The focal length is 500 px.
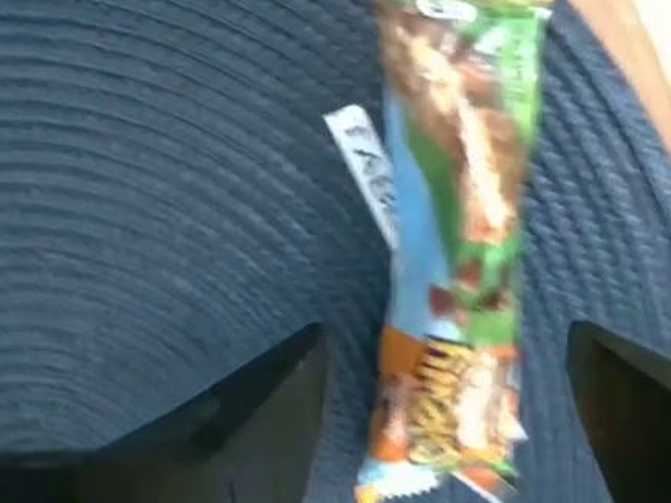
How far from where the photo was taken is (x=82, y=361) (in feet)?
0.44

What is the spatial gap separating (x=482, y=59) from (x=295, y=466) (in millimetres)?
80

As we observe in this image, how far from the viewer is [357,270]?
0.12 metres

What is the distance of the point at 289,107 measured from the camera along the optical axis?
12.0 centimetres

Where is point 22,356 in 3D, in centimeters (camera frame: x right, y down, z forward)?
(-7.7, 2.6, 13.5)

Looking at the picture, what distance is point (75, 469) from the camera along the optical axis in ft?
0.12

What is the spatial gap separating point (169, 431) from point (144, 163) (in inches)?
3.03

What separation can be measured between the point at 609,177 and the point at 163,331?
11.5 centimetres

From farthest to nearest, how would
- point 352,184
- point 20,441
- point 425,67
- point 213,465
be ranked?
1. point 20,441
2. point 352,184
3. point 425,67
4. point 213,465

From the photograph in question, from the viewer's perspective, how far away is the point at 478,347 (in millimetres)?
101

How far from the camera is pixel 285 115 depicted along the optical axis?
0.395 feet

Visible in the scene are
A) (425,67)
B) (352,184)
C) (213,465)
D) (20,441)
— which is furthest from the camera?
(20,441)

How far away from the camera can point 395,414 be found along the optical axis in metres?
0.11

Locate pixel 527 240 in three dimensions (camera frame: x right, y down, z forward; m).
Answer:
(0.046, -0.003, 0.115)

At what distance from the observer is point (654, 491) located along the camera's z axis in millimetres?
68

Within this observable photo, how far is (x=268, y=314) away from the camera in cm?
12.8

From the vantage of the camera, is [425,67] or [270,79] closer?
[425,67]

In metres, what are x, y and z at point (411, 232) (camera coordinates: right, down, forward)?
(0.016, -0.004, 0.105)

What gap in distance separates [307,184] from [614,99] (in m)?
0.07

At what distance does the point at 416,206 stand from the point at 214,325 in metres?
0.06

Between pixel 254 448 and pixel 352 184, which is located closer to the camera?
pixel 254 448

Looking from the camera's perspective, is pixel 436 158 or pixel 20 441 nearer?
pixel 436 158

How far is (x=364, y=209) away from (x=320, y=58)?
3.5 centimetres
